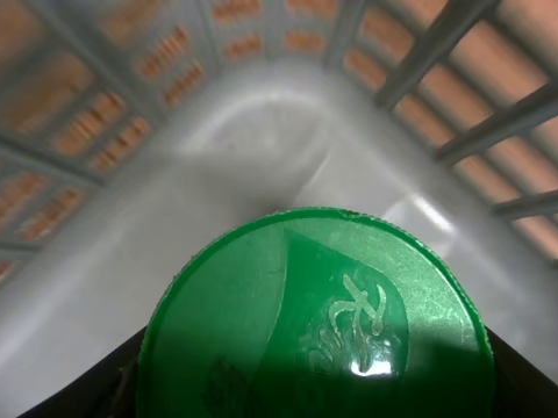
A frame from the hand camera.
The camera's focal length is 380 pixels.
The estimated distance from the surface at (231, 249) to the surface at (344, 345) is 2.6 cm.
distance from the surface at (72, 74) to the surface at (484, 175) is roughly 14.5 cm
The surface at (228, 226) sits 17.1 cm from the camera.
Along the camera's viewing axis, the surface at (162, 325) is 6.7 cm out.
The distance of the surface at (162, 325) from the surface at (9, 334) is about 13.5 cm.
